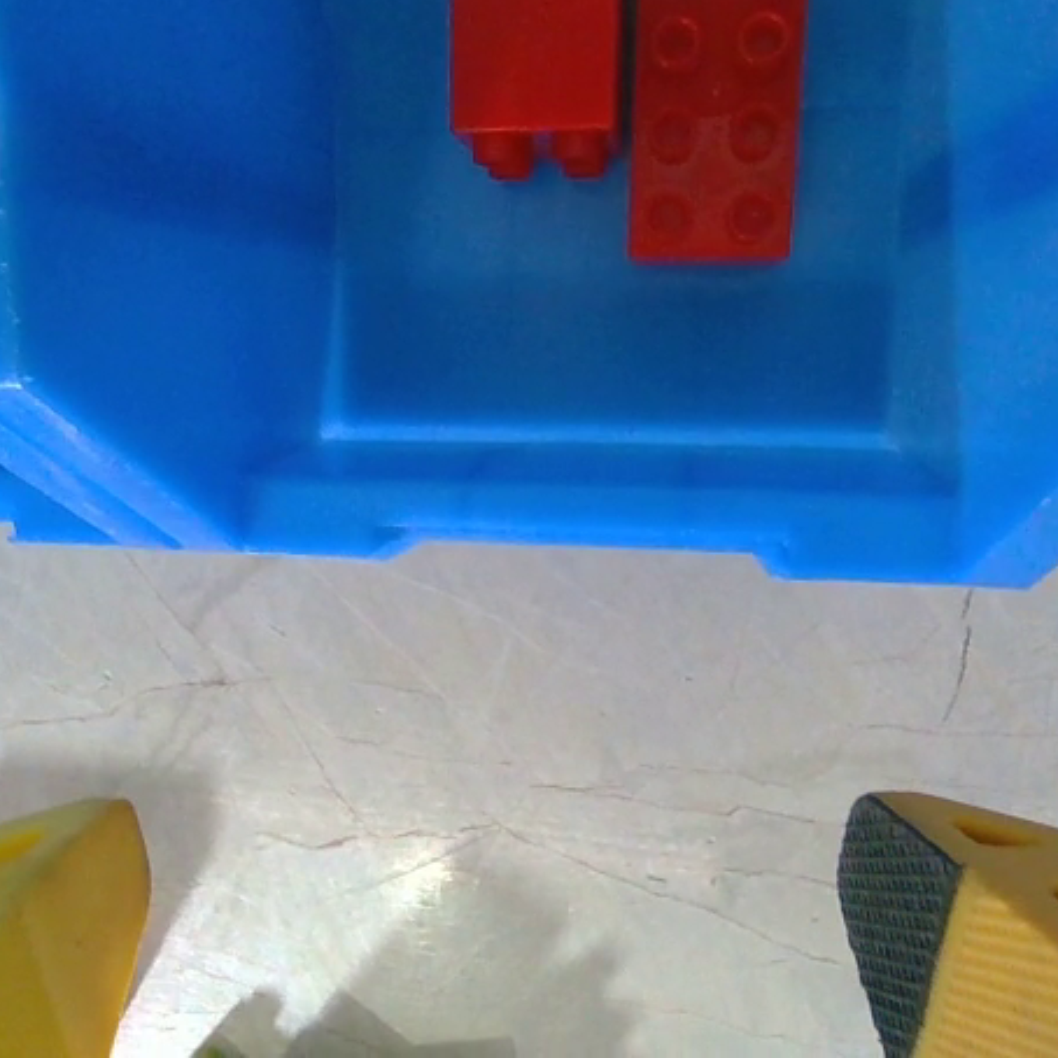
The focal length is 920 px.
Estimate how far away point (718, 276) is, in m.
0.20
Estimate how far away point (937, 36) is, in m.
0.18
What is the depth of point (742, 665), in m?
0.22
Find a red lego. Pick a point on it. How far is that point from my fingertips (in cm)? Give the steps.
Where the fingertips would meet: at (495, 847), depth ≈ 9.3 cm
Red lego: at (721, 3), depth ≈ 17.2 cm
Forward = object depth - fingertip depth = 17.2 - 9.3 = 7.9 cm
Right of the fingertips ≈ 4.4 cm
Down from the fingertips ≈ -12.9 cm
Total distance = √(forward² + right² + down²) = √(7.9² + 4.4² + (-12.9)²) = 15.8 cm
